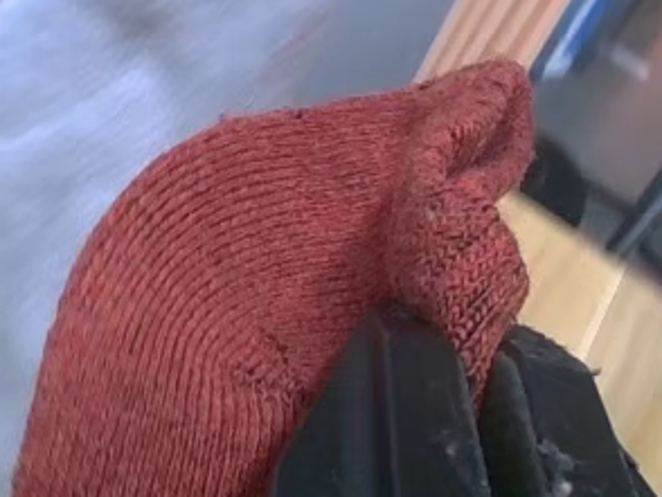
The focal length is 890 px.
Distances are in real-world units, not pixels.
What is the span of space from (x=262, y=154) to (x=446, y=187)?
22mm

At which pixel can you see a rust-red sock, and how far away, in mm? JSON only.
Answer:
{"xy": [230, 421], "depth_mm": 87}

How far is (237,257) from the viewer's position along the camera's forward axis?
95 mm

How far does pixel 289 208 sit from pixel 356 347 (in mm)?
23

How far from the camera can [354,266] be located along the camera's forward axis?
0.099 m

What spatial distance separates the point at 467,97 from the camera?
0.366 ft

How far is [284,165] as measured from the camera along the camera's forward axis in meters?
0.102

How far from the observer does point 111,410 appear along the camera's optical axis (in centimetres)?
8.8

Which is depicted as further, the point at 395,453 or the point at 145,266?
the point at 145,266

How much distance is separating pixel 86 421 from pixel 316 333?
0.082 ft

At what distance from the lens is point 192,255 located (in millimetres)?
94

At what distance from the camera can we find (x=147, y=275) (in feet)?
0.305

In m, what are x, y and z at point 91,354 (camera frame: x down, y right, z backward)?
(0.011, -0.024, -0.091)

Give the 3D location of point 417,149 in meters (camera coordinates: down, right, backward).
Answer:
(-0.011, 0.010, -0.102)

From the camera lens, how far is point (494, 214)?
0.092m
